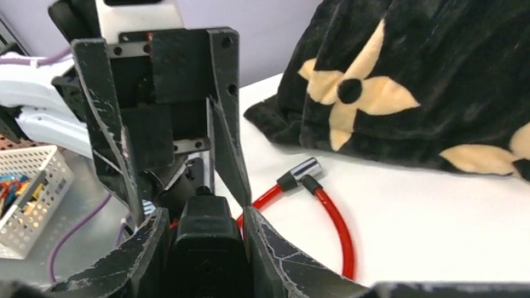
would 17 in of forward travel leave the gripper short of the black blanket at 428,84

no

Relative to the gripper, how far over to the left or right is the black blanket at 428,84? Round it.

23 cm to the right

